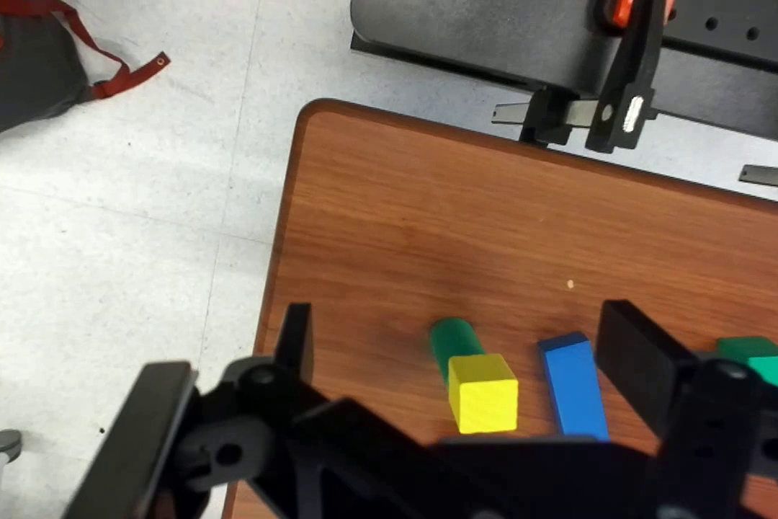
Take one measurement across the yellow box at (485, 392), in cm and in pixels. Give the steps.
Physical size ≈ 3.3 cm
Opposite edges: (449, 395), (518, 391)
Size in the image = sqrt((518 - 449)^2 + (395 - 391)^2) = 69 px
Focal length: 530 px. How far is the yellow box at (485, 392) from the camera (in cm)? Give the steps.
Depth = focal length * physical size / size in the image = 530 * 3.3 / 69 = 25.3 cm
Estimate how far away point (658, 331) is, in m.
0.137
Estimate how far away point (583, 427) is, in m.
0.357
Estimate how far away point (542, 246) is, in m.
0.339
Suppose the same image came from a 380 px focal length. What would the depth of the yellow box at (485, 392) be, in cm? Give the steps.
Depth = focal length * physical size / size in the image = 380 * 3.3 / 69 = 18.2 cm
